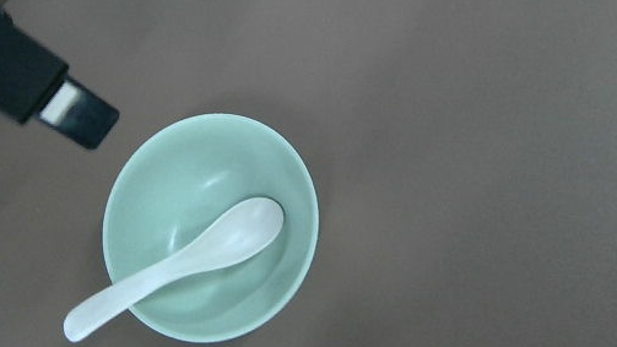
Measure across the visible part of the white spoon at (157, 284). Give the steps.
Real size ≈ 14.7 cm
Edges: (70, 340), (280, 207)
Apparent size = sqrt((280 - 70)^2 + (340 - 207)^2) = 249 px
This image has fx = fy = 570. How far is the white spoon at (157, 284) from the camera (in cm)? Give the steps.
Distance from the camera = focal length * real size / apparent size = 570 * 14.7 / 249 = 33.7 cm
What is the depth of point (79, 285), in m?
0.399
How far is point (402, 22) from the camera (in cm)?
41.4
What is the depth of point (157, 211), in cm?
38.0
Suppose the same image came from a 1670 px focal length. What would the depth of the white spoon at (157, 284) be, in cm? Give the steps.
Distance from the camera = focal length * real size / apparent size = 1670 * 14.7 / 249 = 98.6 cm
